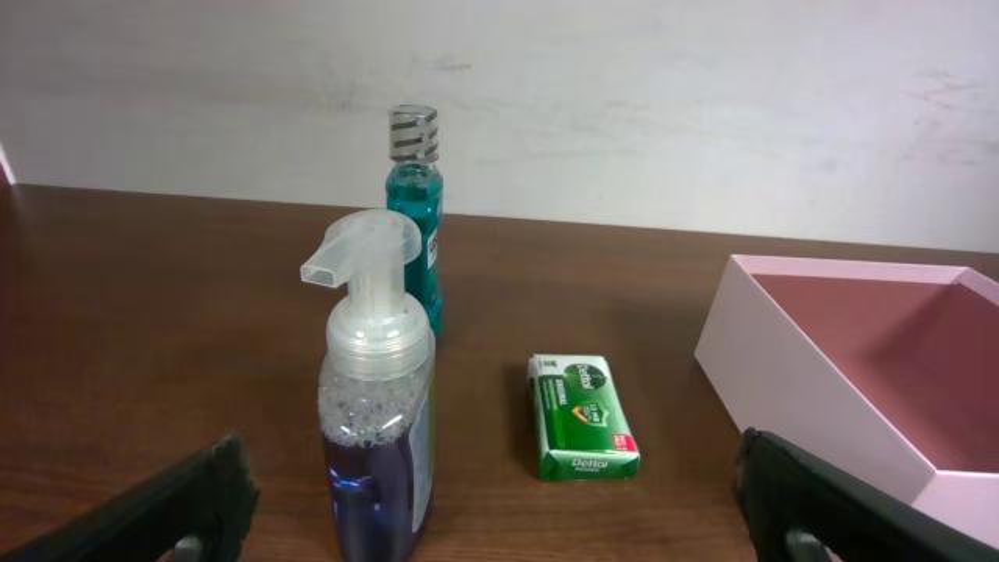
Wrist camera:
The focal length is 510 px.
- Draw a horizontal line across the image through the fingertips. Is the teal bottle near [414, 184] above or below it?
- Above
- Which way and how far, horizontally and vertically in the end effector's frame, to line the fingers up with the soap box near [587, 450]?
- Right 2.0 in; down 5.5 in
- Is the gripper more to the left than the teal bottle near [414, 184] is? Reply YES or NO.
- NO
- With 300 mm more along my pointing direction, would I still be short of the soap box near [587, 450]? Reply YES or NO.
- NO
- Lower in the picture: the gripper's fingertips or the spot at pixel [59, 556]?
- The spot at pixel [59, 556]
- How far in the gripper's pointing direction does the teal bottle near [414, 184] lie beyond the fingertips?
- Around 10.0 in
